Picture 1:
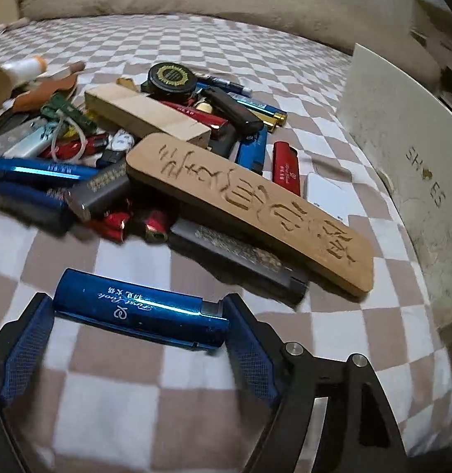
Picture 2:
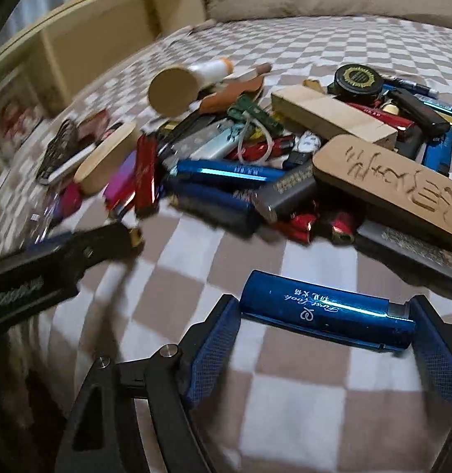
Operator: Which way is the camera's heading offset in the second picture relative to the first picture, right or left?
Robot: left
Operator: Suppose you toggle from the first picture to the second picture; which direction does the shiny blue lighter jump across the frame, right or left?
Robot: right
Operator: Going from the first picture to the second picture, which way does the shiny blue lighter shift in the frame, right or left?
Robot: right
